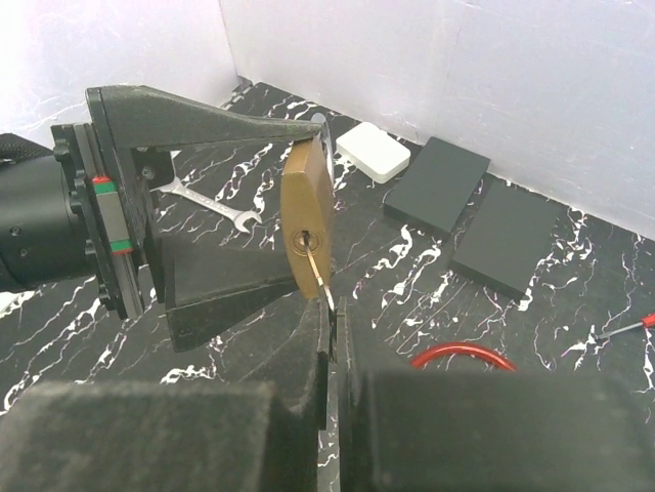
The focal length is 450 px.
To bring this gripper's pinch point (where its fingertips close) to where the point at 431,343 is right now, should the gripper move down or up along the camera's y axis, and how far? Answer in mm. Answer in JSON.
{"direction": "down", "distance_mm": 99}

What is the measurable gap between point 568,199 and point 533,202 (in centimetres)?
6.9

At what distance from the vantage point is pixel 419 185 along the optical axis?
643 millimetres

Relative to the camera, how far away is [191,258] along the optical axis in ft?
0.746

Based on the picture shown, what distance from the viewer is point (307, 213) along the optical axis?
0.167 m

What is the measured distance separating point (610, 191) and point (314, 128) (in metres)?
0.570

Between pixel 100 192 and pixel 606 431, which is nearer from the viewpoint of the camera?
pixel 606 431

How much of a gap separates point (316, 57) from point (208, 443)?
76.2 centimetres

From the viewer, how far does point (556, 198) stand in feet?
2.136

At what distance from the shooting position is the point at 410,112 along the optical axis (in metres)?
0.694

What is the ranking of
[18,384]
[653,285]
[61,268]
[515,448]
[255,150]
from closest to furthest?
1. [515,448]
2. [61,268]
3. [18,384]
4. [653,285]
5. [255,150]

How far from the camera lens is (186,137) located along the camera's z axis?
0.555 ft

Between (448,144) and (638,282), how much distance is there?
325mm

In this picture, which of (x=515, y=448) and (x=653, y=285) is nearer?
(x=515, y=448)

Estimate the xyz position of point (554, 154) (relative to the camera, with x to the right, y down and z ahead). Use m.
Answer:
(0.316, -0.127, 0.605)

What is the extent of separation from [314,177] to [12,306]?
0.590 meters

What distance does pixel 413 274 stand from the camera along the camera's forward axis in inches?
23.11

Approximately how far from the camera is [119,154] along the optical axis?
0.164m

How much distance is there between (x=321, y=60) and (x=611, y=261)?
52.7cm

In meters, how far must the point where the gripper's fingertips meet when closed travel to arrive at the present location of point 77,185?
0.098

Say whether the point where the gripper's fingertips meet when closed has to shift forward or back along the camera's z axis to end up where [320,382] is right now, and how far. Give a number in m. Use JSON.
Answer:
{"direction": "back", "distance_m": 0.068}

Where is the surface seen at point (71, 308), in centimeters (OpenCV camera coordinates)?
(-33.1, 8.0, 58.0)

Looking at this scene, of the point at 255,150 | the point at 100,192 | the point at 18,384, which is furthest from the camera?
the point at 255,150

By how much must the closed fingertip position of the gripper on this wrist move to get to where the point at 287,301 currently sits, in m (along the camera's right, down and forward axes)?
(-0.048, 0.053, 0.423)

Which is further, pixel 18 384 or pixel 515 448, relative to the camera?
pixel 18 384

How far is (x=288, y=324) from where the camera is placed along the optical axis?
1.822 ft

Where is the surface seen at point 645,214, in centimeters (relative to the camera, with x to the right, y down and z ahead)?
(43.6, -4.3, 58.9)
